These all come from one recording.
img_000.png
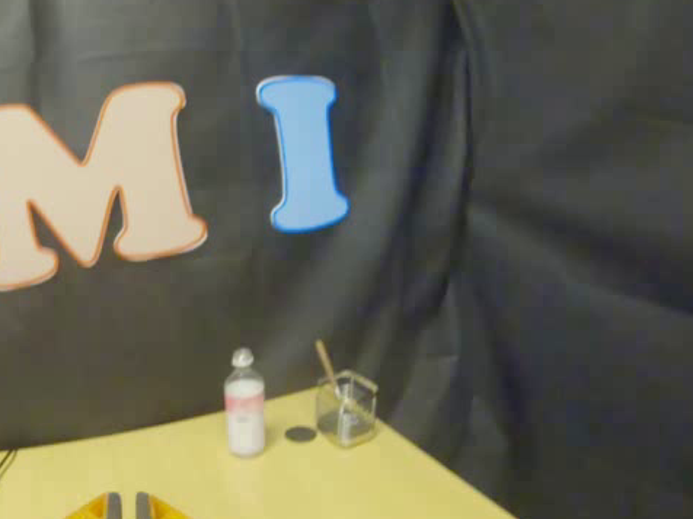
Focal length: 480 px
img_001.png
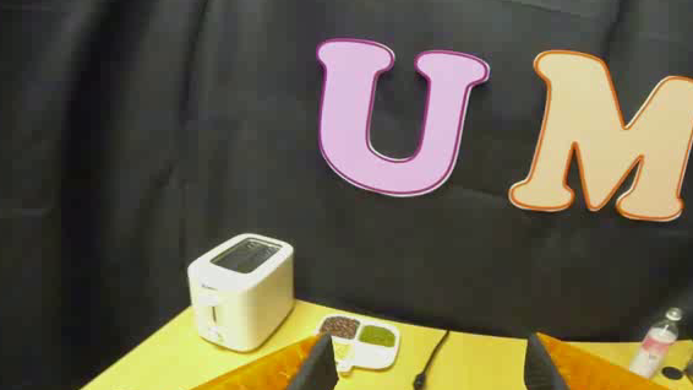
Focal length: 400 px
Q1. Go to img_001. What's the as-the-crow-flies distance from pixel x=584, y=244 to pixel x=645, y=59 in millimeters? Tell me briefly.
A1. The distance from pixel x=584, y=244 to pixel x=645, y=59 is 405mm.

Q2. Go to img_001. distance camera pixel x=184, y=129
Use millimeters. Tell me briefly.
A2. From the lens, pixel x=184, y=129 is about 787mm away.

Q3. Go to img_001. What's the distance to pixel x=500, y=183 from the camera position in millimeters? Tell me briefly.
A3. The camera sees pixel x=500, y=183 at a depth of 628mm.

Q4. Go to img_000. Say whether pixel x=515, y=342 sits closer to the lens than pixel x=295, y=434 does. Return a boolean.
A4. False

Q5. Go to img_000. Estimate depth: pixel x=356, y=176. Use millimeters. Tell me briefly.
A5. Looking through the camera, pixel x=356, y=176 is about 886mm away.

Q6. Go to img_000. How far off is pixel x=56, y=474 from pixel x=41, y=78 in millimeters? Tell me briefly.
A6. The Euclidean distance from pixel x=41, y=78 to pixel x=56, y=474 measures 722mm.

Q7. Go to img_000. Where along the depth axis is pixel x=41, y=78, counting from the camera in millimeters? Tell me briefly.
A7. The photo places pixel x=41, y=78 at a depth of 550mm.

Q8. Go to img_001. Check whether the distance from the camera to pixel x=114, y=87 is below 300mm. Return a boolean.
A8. False

